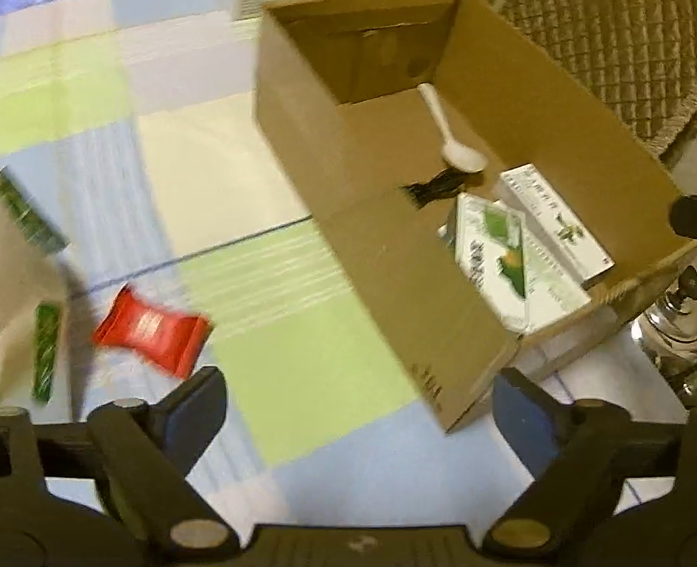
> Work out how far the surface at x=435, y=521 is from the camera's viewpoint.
Somewhere near 0.328 metres.
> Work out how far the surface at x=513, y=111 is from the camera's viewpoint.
Somewhere near 0.487 metres.
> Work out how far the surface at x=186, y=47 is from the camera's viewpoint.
Somewhere near 0.557 metres.
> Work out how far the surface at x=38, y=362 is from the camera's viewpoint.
Somewhere near 0.283 metres.
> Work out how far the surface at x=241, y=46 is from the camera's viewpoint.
Somewhere near 0.571 metres.
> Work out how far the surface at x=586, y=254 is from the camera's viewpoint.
Somewhere near 0.436 metres.
